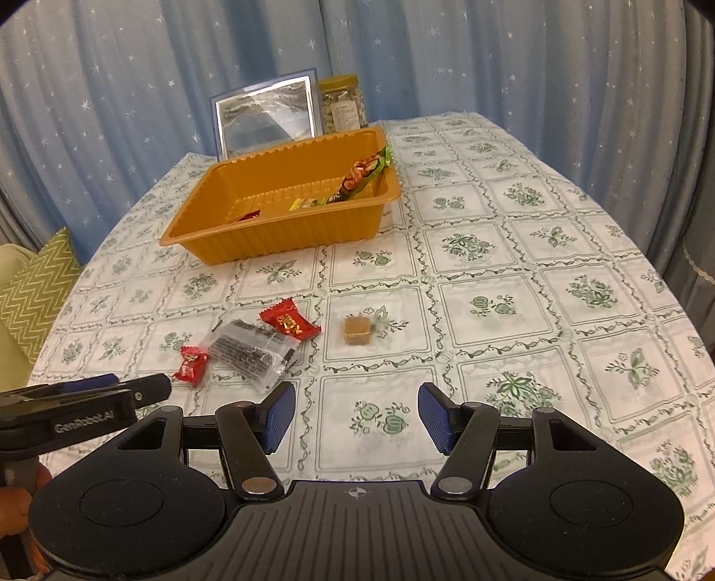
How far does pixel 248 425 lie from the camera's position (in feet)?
0.27

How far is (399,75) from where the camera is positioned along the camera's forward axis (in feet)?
2.21

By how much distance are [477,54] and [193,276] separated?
0.79 meters

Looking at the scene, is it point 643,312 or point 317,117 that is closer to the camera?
point 643,312

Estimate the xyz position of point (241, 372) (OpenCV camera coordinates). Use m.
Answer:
(-0.090, 0.050, 0.249)

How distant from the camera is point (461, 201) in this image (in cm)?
38.1

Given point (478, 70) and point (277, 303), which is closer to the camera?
point (277, 303)

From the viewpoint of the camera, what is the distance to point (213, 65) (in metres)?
0.60

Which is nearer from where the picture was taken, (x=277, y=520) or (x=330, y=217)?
(x=277, y=520)

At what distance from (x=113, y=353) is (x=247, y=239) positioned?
0.21 meters

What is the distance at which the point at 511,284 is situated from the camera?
27.7 centimetres

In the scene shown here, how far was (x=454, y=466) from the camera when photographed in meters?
0.06

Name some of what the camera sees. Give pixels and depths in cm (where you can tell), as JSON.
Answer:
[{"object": "green zigzag cushion", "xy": [36, 286]}, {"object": "small brown sweet", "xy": [356, 332], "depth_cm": 26.1}, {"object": "orange tray", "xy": [277, 246], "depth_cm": 36.1}, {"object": "yellow lid", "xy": [339, 82], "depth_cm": 52.3}, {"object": "long bar", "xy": [364, 172], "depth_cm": 33.9}]

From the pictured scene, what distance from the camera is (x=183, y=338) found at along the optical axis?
303mm

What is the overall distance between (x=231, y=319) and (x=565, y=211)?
0.40 meters

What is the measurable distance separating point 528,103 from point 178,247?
0.92 metres

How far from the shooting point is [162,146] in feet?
2.45

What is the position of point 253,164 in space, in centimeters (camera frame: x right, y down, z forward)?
(-15.6, -21.9, 45.6)
